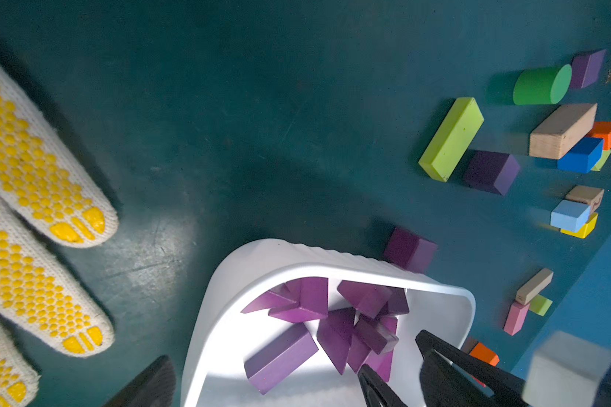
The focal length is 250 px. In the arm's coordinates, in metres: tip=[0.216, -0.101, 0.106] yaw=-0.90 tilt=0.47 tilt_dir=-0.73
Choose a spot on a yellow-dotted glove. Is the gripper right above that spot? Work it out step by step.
Yellow-dotted glove: at (13, 169)
Going straight down, the gripper lands at: (240, 254)
Offset right in the picture ≈ -0.091 m
Offset up in the picture ≈ 0.062 m
Picture right, in the arm's axes = (cos(yaw), sin(yaw)) = (cos(-0.90), sin(-0.90)) = (0.622, -0.783)
Picture up, in the arm's axes = (-sin(yaw), cos(yaw)) = (0.783, 0.622)
Move = offset right × picture right + offset up × picture up = -0.091 × (0.622, -0.783) + 0.062 × (0.783, 0.622) = (-0.008, 0.110) m
Target = tip + move = (0.216, -0.101) + (-0.008, 0.110) = (0.208, 0.009) m
Length of the move = √((-0.008)² + 0.110²) = 0.110 m
Lined up (within 0.02 m)? 0.110 ≥ 0.02, so no
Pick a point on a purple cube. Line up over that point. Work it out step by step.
Purple cube: at (494, 169)
Going straight down, the gripper lands at: (240, 254)
Offset right in the picture ≈ 0.237 m
Offset up in the picture ≈ 0.033 m
Picture right, in the arm's axes = (cos(yaw), sin(yaw)) = (cos(-0.90), sin(-0.90)) = (0.622, -0.783)
Picture up, in the arm's axes = (-sin(yaw), cos(yaw)) = (0.783, 0.622)
Move = offset right × picture right + offset up × picture up = 0.237 × (0.622, -0.783) + 0.033 × (0.783, 0.622) = (0.173, -0.165) m
Target = tip + move = (0.216, -0.101) + (0.173, -0.165) = (0.389, -0.266) m
Length of the move = √(0.173² + (-0.165)²) = 0.239 m
Lined up before the move (within 0.02 m)? 0.239 ≥ 0.02, so no
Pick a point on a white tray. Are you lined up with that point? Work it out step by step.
White tray: at (314, 396)
Going straight down, the gripper lands at: (240, 254)
Offset right in the picture ≈ 0.060 m
Offset up in the picture ≈ -0.169 m
Picture right, in the arm's axes = (cos(yaw), sin(yaw)) = (cos(-0.90), sin(-0.90)) = (0.622, -0.783)
Picture up, in the arm's axes = (-sin(yaw), cos(yaw)) = (0.783, 0.622)
Move = offset right × picture right + offset up × picture up = 0.060 × (0.622, -0.783) + (-0.169) × (0.783, 0.622) = (-0.095, -0.152) m
Target = tip + move = (0.216, -0.101) + (-0.095, -0.152) = (0.121, -0.253) m
Length of the move = √((-0.095)² + (-0.152)²) = 0.179 m
Lined up (within 0.02 m)? 0.179 ≥ 0.02, so no
